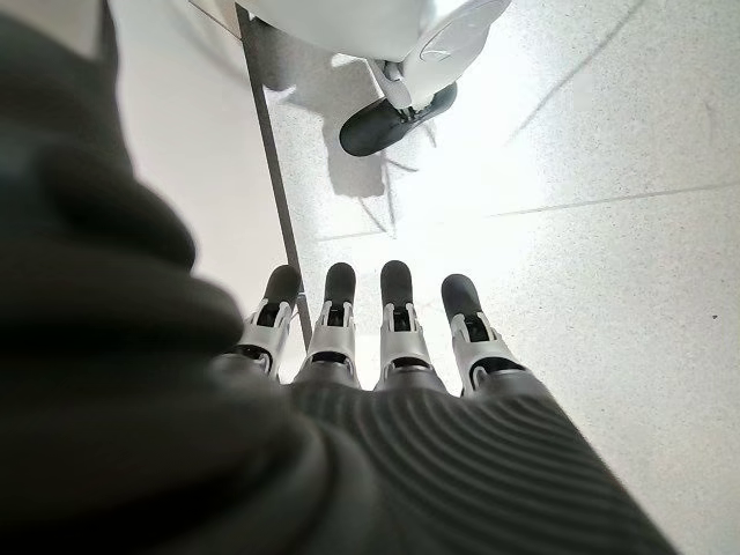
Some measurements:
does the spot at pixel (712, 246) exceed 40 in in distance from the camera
no
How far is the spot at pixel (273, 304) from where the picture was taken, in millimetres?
119 mm
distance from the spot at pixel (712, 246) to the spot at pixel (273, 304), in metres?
0.638 m
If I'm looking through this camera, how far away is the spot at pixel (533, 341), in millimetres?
552 mm
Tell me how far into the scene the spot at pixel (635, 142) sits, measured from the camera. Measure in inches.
18.2 in
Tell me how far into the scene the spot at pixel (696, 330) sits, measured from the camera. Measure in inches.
19.2 in
